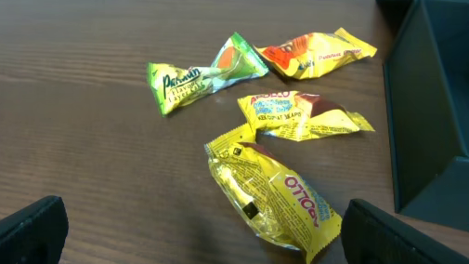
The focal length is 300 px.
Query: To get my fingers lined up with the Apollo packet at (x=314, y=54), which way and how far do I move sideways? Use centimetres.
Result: right by 11.7cm
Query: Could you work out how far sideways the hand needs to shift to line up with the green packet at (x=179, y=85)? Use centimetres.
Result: left by 2.1cm
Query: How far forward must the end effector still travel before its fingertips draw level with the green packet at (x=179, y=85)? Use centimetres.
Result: about 20.2cm
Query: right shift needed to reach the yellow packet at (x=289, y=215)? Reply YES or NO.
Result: YES
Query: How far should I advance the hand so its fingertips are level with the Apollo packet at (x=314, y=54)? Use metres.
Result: about 0.233m
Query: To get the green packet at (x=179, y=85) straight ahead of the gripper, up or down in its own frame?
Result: down
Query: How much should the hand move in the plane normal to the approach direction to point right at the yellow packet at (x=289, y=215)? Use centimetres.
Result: right by 5.9cm; down by 8.0cm
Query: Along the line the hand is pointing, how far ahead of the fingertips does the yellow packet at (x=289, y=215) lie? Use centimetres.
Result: about 7.7cm
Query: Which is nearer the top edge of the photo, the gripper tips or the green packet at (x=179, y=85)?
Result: the green packet at (x=179, y=85)
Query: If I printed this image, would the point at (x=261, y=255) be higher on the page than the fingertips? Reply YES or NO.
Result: NO
